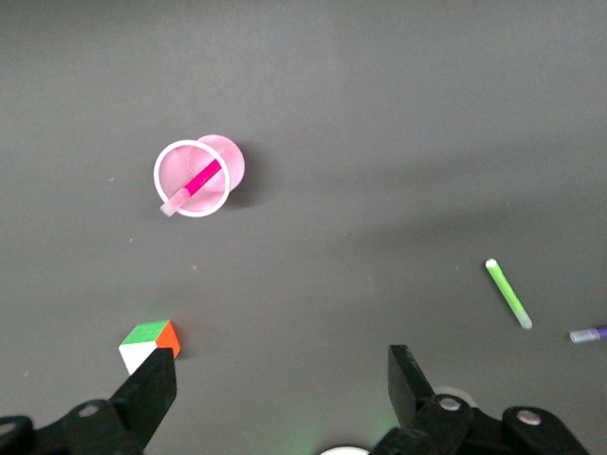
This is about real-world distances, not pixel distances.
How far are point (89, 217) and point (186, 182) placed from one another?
0.184 m

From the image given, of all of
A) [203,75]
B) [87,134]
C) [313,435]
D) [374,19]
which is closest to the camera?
[374,19]

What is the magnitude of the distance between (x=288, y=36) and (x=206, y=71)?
115mm

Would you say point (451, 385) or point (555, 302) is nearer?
point (555, 302)

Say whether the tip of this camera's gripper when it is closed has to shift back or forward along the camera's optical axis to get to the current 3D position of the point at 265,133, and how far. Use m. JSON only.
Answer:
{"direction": "forward", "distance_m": 0.334}

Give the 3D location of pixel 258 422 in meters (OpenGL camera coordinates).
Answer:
(-0.089, -0.355, -0.681)

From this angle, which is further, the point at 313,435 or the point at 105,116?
the point at 313,435

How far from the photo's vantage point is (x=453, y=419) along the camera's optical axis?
0.322 ft

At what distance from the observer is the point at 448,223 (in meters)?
0.526

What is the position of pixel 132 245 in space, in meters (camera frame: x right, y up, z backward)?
(-0.271, -0.022, -0.570)

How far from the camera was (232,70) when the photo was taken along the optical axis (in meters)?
0.473

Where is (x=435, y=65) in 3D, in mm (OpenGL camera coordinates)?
(162, 207, -456)

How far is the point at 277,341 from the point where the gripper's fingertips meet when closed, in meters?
0.468

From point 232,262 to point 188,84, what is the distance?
259mm

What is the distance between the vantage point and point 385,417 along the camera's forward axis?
657mm

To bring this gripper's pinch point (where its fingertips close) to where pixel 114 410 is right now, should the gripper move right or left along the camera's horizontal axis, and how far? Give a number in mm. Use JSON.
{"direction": "left", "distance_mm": 46}

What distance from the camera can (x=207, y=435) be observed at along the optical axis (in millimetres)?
700

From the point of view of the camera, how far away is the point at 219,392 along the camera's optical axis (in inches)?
26.07

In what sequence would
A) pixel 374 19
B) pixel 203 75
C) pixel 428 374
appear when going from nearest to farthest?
pixel 374 19
pixel 203 75
pixel 428 374

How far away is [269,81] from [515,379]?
61.2 cm

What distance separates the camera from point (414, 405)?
0.115 metres

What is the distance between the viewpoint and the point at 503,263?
0.542m

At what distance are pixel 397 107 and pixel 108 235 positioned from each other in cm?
46.6

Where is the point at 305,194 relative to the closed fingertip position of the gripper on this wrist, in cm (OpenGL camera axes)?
(1.0, 11.5, -36.0)

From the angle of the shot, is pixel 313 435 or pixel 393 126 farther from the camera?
pixel 313 435

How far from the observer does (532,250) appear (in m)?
0.532

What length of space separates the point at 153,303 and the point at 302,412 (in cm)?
32.9
